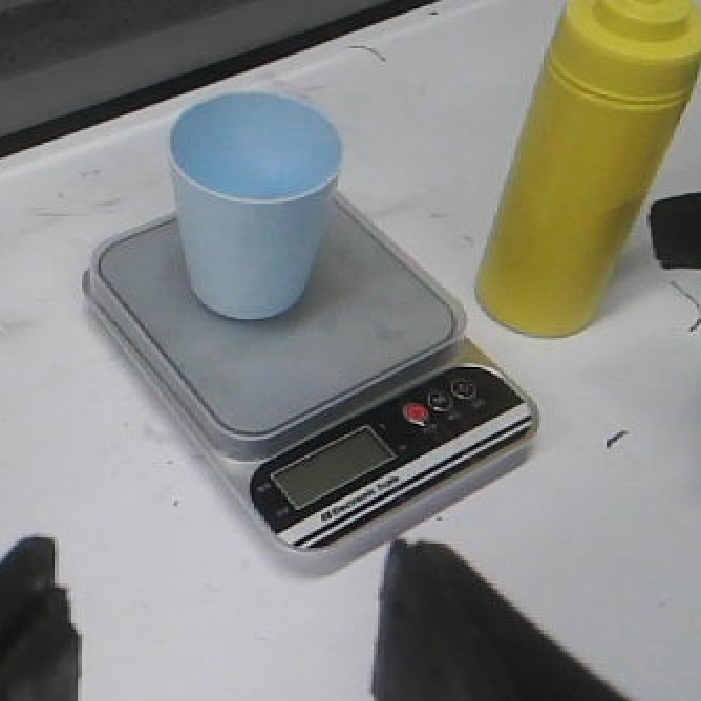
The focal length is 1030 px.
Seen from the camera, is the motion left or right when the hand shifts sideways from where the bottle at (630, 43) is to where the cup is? Left
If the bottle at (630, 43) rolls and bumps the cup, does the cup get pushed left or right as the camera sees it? Left
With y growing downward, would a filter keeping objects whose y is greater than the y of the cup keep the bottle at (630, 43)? No
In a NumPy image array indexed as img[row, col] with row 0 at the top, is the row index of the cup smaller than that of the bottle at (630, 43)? No
